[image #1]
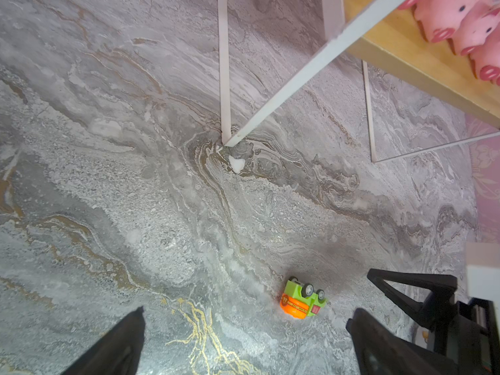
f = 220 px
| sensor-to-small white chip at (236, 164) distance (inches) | 10.1 |
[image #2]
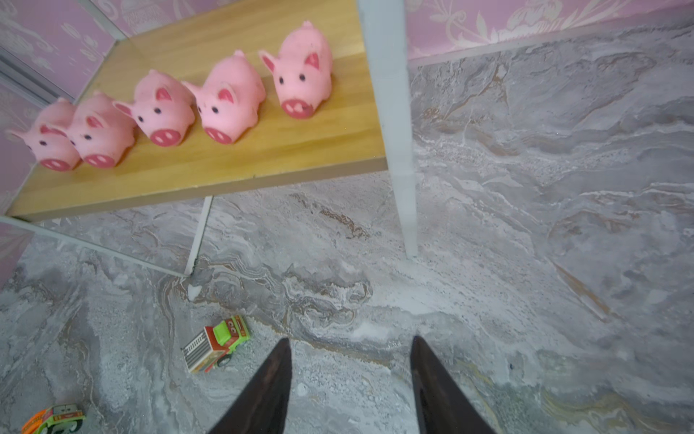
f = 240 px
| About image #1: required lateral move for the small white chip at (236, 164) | left |
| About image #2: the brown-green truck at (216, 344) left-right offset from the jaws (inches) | left: 5.1 |
